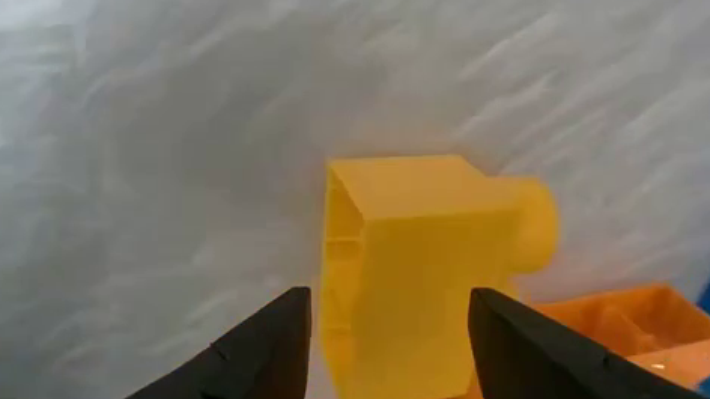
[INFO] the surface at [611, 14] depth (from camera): 0.136 m.
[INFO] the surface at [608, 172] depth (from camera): 0.162 m.
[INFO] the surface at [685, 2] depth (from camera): 0.141 m.
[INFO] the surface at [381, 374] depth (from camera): 0.122 m.
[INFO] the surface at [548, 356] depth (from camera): 0.072 m.
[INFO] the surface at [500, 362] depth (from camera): 0.087 m.
